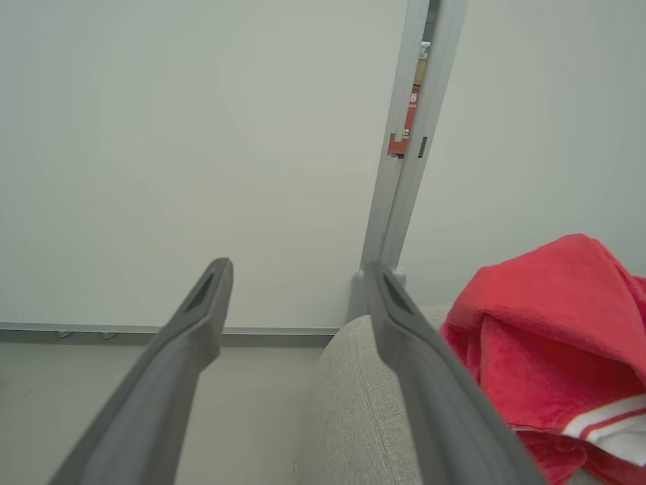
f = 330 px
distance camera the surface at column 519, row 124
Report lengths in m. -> Around 0.586m.
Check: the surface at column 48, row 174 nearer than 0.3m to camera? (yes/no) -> No.
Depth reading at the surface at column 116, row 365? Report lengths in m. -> Around 0.667m.
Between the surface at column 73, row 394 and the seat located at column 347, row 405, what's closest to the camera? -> The seat located at column 347, row 405.
